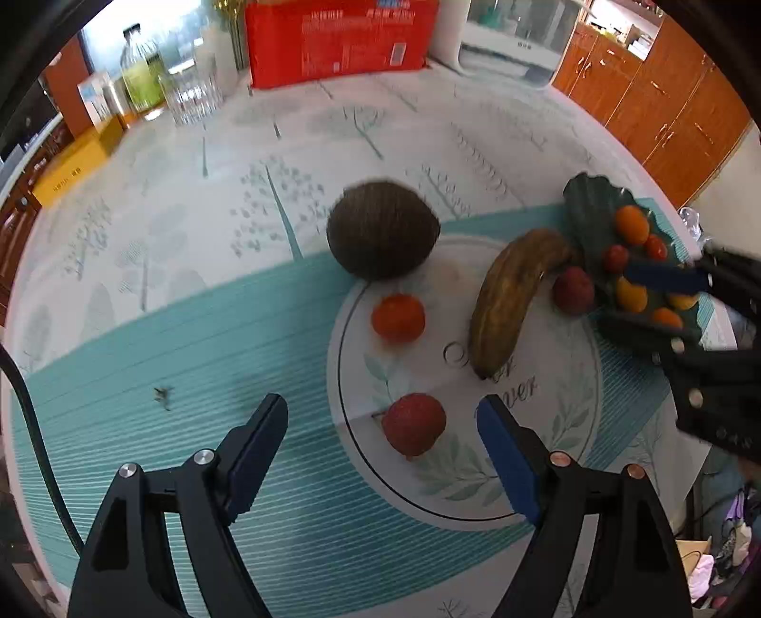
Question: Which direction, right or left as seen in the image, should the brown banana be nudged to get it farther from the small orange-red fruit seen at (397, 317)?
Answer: right

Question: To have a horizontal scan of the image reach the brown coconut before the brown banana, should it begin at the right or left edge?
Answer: left

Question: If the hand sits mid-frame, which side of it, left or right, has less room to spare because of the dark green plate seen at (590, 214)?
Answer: right

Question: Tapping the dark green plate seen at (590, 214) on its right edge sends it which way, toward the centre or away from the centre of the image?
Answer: toward the centre

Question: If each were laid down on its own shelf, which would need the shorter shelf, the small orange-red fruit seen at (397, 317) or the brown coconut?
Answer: the small orange-red fruit

